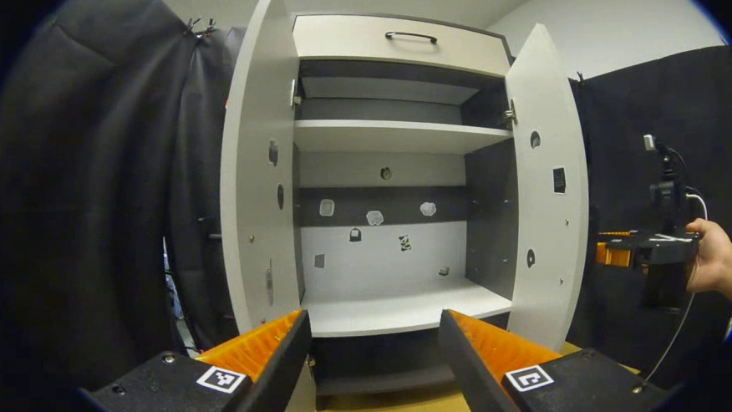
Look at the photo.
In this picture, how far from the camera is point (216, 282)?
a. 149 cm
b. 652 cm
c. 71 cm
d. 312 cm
c. 71 cm

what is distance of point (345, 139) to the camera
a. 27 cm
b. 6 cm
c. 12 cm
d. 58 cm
d. 58 cm

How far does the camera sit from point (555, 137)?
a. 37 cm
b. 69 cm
a. 37 cm

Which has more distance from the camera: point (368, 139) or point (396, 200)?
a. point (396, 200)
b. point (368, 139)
a. point (396, 200)

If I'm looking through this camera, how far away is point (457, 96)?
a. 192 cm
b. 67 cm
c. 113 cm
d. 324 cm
b. 67 cm

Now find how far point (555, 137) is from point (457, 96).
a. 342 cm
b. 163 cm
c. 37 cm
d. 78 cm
c. 37 cm

